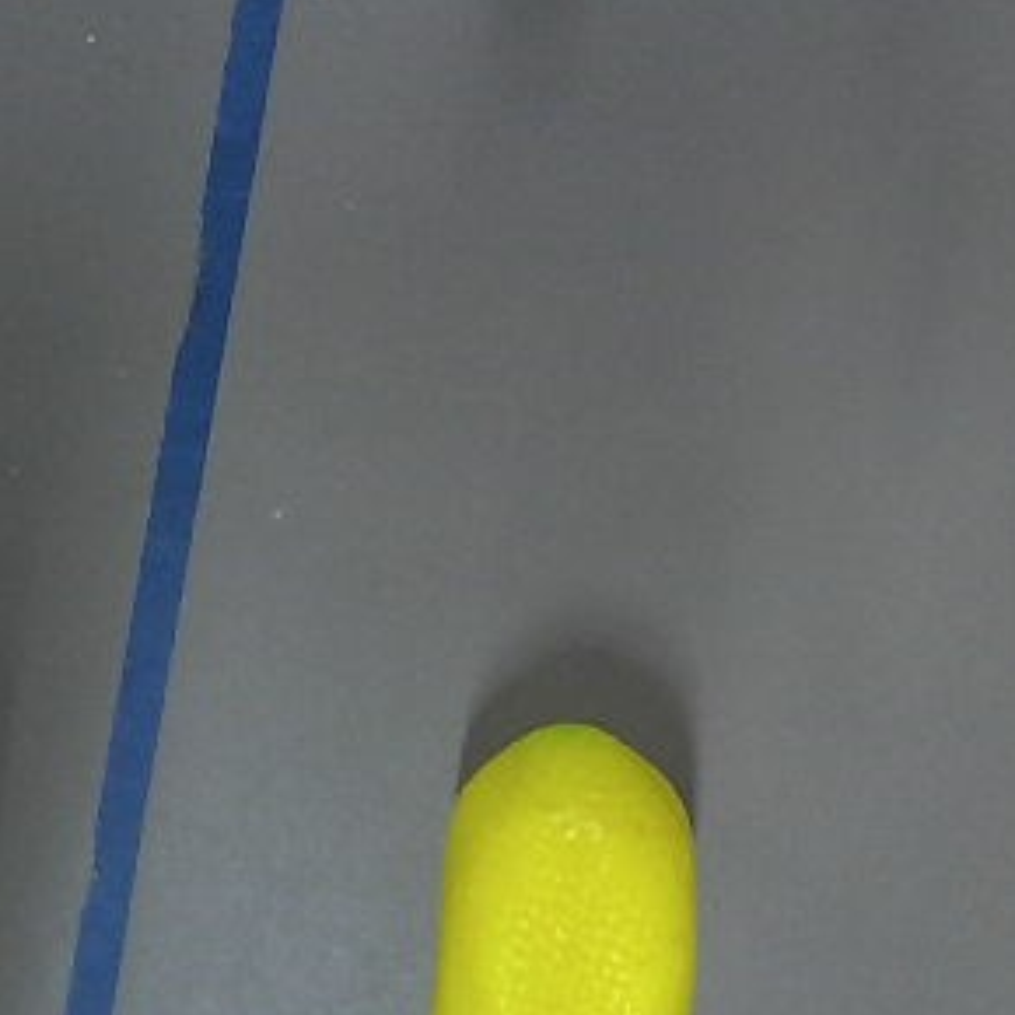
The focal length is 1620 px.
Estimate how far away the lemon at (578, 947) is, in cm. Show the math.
True size ≈ 4.9 cm
Edge pixels: (443, 936), (694, 958)
Size in the image = √((694 - 443)² + (958 - 936)²) = 252 px
Distance = focal length × true size / size in the image = 1620 × 4.9 / 252 = 31.5 cm
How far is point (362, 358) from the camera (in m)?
0.349
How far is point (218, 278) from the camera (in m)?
0.348
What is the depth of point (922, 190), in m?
0.355
